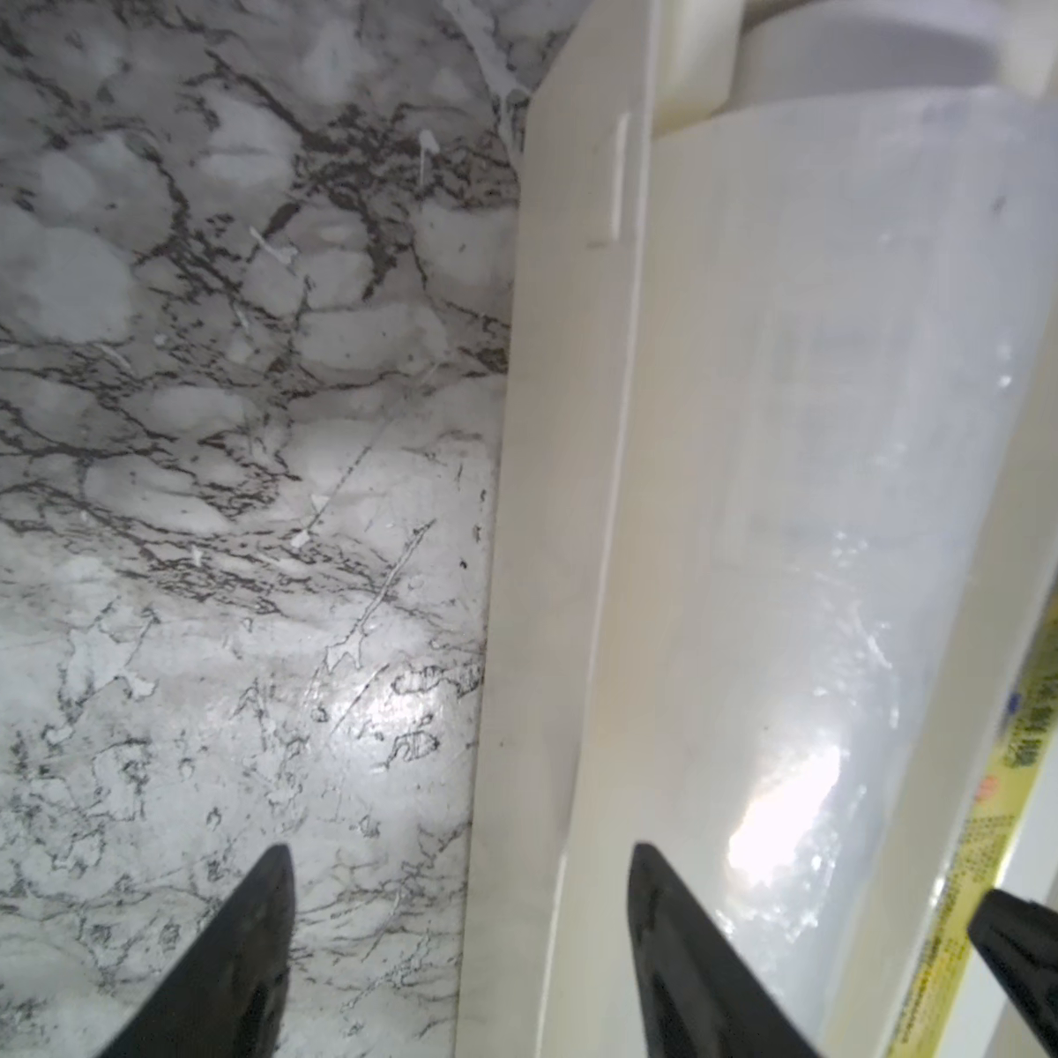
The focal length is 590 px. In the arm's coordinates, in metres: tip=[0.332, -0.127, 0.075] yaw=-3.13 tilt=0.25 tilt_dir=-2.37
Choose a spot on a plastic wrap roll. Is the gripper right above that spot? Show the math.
Plastic wrap roll: pixel (861, 229)
Spot straight below the gripper: (401, 664)
Gap right in the image ~ 0.070 m
Gap up in the image ~ 0.093 m
Image right, in the arm's axes = (cos(yaw), sin(yaw)) = (cos(-3.13), sin(-3.13)) = (-1.000, -0.012)
Image up, in the arm's axes = (-sin(yaw), cos(yaw)) = (0.012, -1.000)
Move = gap right * image right + gap up * image up = 0.070 * (-1.000, -0.012) + 0.093 * (0.012, -1.000) = (-0.069, -0.094) m
New position = tip + move = (0.332, -0.127) + (-0.069, -0.094) = (0.263, -0.221) m
Distance to move = sqrt((-0.069)**2 + (-0.094)**2) = 0.117 m
Lined up (within 0.02 m)? 0.117 >= 0.02, so no
